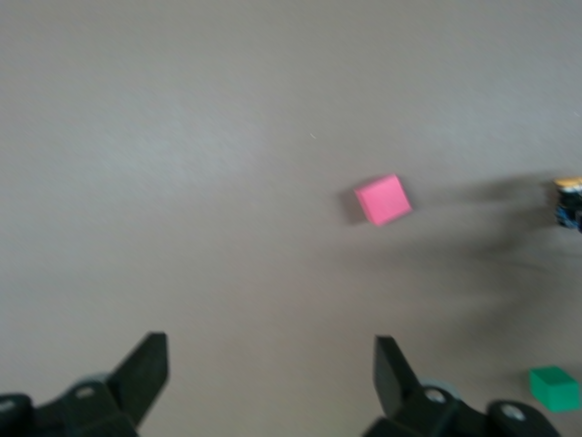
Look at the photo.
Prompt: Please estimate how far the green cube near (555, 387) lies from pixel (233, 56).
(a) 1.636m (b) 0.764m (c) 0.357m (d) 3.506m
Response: (b) 0.764m

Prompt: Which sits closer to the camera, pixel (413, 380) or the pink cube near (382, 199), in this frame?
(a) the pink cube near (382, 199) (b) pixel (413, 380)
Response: (b) pixel (413, 380)

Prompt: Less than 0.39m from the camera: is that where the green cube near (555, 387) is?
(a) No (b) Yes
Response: (a) No

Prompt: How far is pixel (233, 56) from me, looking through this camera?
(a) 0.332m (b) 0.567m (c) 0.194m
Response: (b) 0.567m

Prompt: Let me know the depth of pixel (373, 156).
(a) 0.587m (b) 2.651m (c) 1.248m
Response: (a) 0.587m

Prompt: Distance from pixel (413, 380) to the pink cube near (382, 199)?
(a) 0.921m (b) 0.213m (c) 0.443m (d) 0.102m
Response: (c) 0.443m

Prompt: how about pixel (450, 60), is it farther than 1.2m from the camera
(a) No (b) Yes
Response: (a) No

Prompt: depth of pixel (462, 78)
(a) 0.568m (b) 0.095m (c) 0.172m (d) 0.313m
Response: (a) 0.568m

